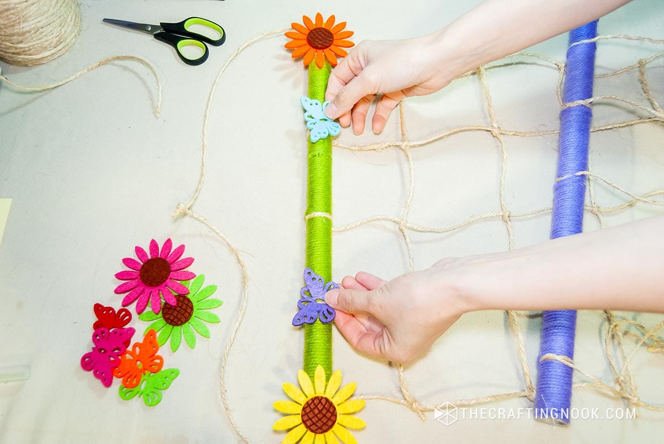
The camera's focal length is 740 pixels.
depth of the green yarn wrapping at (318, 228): 86 centimeters
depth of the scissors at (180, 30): 100 centimeters
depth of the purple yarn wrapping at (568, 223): 85 centimeters
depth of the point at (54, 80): 99 centimeters
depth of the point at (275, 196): 91 centimeters
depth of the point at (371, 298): 78 centimeters
